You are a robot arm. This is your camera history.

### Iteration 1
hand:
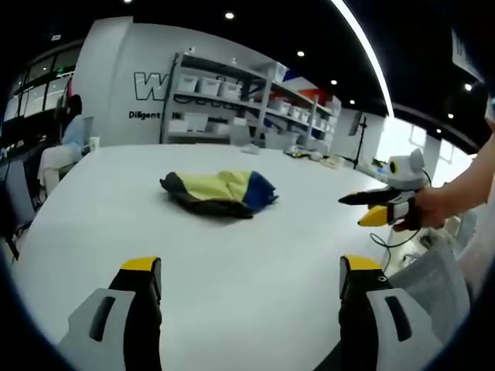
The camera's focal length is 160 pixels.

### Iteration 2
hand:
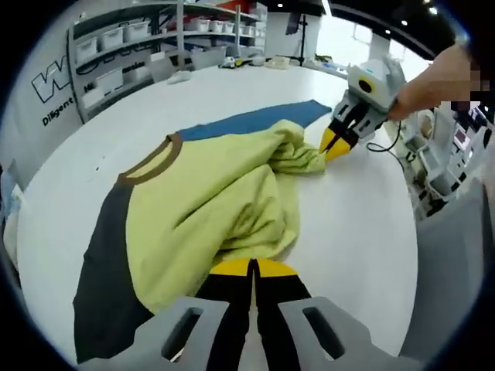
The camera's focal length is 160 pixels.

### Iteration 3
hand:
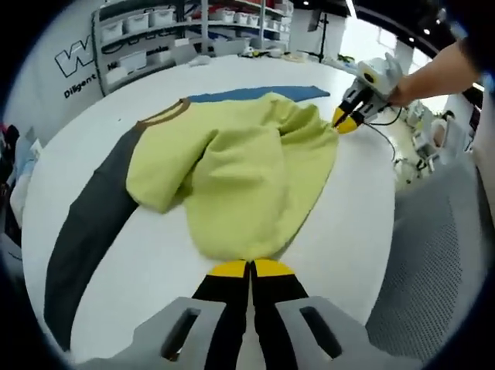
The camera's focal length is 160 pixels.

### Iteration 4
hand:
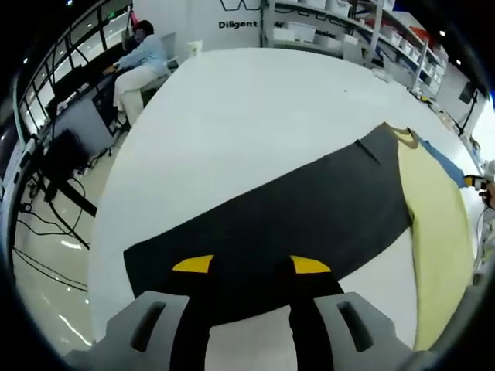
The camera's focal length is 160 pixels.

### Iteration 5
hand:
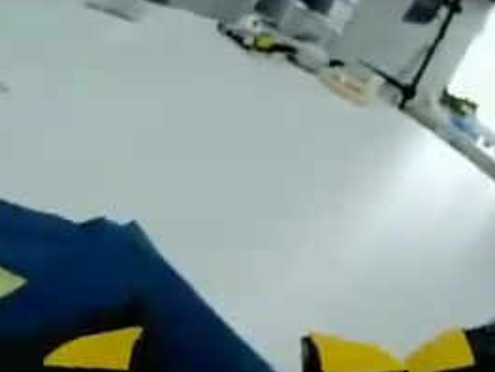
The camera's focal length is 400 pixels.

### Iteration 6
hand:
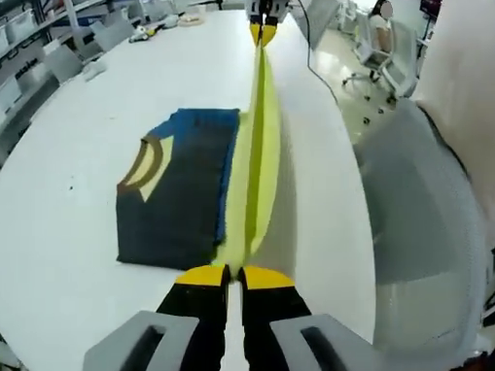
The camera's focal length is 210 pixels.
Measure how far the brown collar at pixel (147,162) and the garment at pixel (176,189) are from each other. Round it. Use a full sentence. The real-world distance between the brown collar at pixel (147,162) and the garment at pixel (176,189) is approximately 9 cm.
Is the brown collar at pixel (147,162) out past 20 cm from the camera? Yes
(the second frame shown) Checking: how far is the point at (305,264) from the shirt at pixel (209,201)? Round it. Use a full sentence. Taking depth into account, the point at (305,264) and the shirt at pixel (209,201) are 12 cm apart.
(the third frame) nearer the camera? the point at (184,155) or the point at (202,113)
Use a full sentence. Between the point at (184,155) and the point at (202,113), the lens is nearest to the point at (184,155).
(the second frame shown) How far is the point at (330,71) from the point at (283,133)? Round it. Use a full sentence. Taking depth into account, the point at (330,71) and the point at (283,133) are 300 cm apart.
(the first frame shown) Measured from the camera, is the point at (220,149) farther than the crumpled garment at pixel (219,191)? Yes
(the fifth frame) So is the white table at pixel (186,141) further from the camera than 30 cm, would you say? Yes
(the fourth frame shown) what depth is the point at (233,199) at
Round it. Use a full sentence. The distance between the lens and the point at (233,199) is 16 cm.
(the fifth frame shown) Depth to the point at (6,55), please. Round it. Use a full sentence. The distance between the lens and the point at (6,55) is 38 cm.
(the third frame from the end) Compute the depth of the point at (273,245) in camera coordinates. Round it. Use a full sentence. The distance between the camera and the point at (273,245) comes out to 13 cm.
